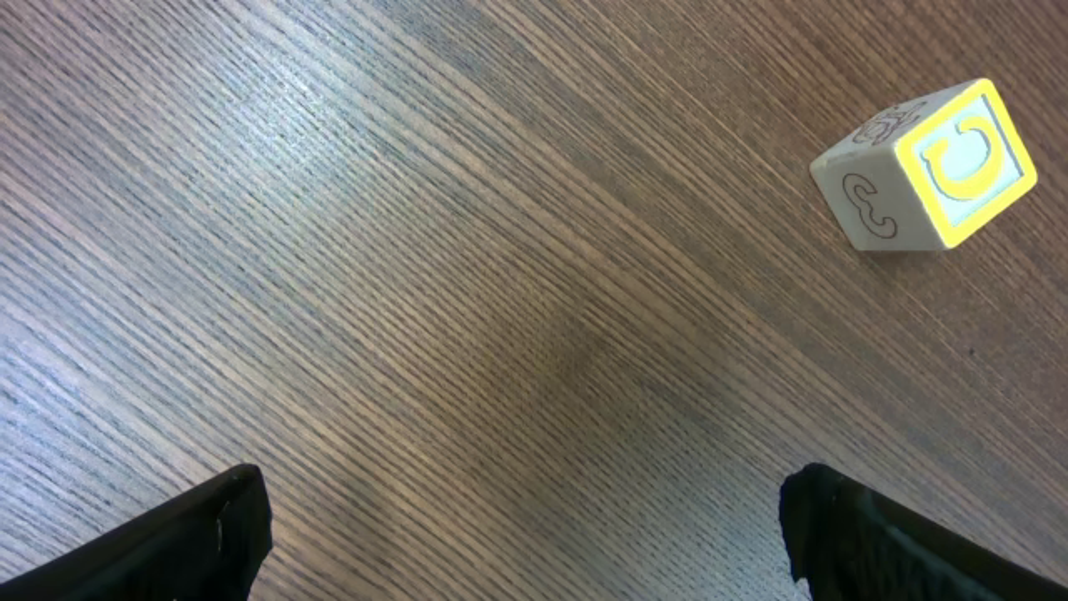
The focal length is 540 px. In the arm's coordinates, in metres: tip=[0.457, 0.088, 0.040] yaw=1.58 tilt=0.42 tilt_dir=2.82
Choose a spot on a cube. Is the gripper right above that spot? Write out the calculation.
Cube: at (928, 169)
Where the gripper would land: (505, 415)
Gap right in the image ≈ 0.096 m
Gap up in the image ≈ 0.063 m
Image right, in the arm's axes = (cos(yaw), sin(yaw)) = (cos(1.58), sin(1.58)) = (-0.009, 1.000)
Image up, in the arm's axes = (-sin(yaw), cos(yaw)) = (-1.000, -0.009)
Move = gap right × image right + gap up × image up = 0.096 × (-0.009, 1.000) + 0.063 × (-1.000, -0.009) = (-0.064, 0.095) m
Target = tip + move = (0.457, 0.088) + (-0.064, 0.095) = (0.393, 0.183) m
Length of the move = √((-0.064)² + 0.095²) = 0.115 m
Lined up (within 0.02 m)? 0.115 ≥ 0.02, so no
